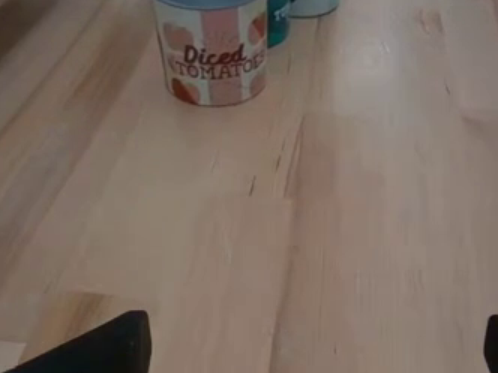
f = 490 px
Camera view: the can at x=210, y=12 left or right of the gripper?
Left
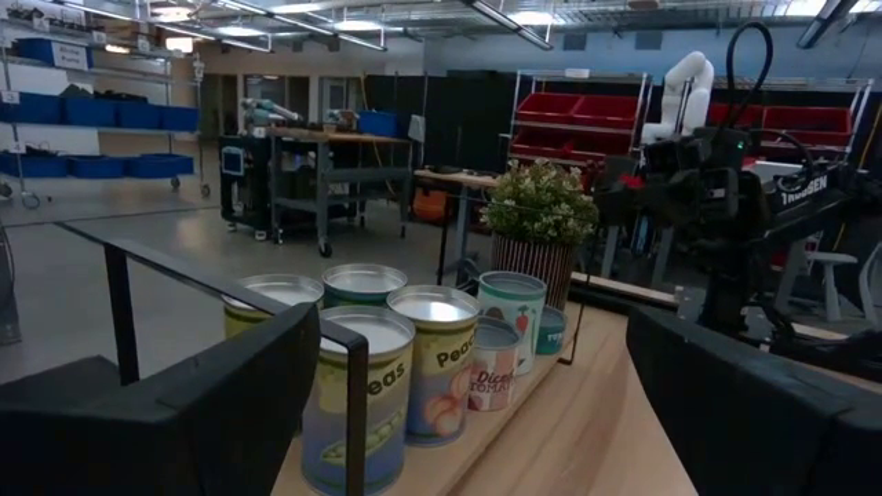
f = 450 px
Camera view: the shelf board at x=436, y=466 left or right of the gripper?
Left
